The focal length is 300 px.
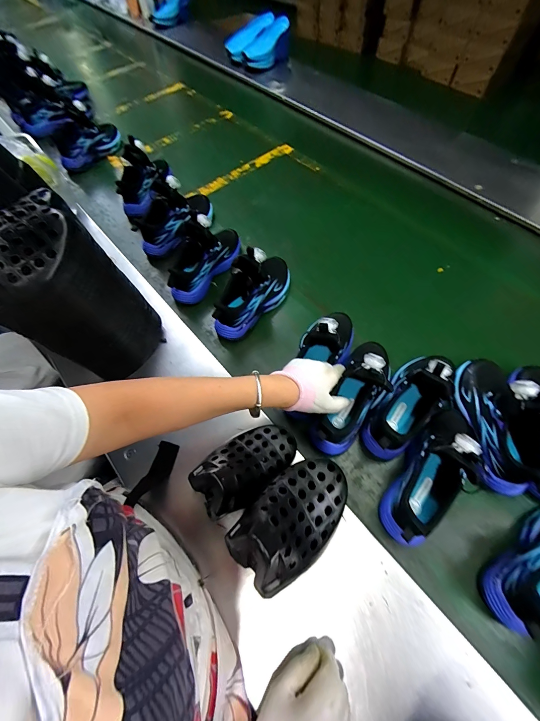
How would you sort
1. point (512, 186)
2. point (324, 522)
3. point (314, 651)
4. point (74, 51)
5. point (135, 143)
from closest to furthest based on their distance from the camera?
1. point (324, 522)
2. point (314, 651)
3. point (135, 143)
4. point (74, 51)
5. point (512, 186)

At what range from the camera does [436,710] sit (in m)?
0.345

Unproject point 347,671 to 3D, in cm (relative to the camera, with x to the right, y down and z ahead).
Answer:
(9.5, 38.1, 37.0)

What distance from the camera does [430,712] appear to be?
345mm

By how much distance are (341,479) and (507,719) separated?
1.104 ft

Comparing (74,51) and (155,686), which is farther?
(74,51)

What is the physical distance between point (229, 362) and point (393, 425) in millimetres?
325

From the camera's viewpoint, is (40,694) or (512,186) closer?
(40,694)

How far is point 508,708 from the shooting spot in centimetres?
34.0

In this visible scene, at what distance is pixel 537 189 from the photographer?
1.037 meters

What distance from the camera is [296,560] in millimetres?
263

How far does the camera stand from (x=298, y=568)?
0.882ft

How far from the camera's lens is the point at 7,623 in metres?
0.155

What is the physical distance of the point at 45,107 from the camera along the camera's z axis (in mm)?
837

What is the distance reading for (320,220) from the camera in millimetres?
775

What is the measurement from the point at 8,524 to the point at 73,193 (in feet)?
2.876

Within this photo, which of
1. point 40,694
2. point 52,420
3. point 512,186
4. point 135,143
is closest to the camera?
point 40,694

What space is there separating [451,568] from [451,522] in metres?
0.059

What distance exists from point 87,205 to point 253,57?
3.003 ft

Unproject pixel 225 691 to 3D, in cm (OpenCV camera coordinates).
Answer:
(-5.0, 36.7, 33.6)

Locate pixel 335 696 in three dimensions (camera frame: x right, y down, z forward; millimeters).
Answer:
(69, 355, 320)

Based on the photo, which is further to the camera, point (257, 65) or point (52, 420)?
point (257, 65)

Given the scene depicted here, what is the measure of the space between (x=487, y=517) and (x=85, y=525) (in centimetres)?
52.7
